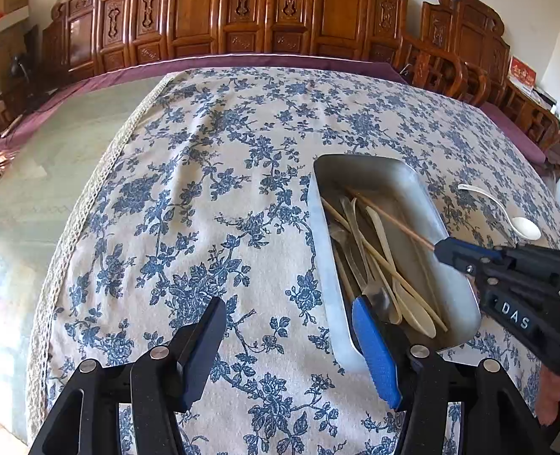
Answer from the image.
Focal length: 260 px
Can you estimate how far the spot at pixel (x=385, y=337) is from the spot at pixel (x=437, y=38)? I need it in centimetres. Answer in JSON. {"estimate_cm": 159.8}
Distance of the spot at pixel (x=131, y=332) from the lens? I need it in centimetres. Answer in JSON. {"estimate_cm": 19.0}
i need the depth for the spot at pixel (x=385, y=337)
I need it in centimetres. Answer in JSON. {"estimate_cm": 8.0}
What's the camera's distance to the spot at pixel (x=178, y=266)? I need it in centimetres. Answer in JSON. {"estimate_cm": 23.5}
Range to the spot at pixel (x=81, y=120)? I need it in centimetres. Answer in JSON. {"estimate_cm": 43.1}
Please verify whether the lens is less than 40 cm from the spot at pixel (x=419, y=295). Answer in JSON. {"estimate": true}
